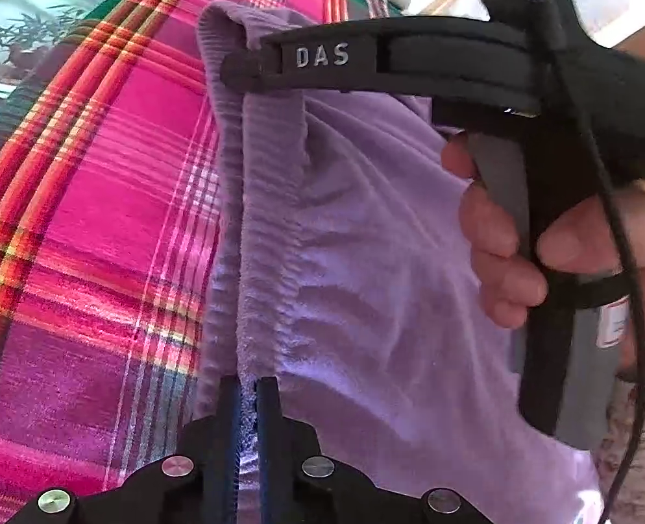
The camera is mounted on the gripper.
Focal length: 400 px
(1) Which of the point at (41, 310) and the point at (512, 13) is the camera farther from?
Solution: The point at (41, 310)
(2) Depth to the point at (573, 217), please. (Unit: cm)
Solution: 9.1 cm
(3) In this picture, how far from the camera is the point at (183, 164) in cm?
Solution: 15.7 cm
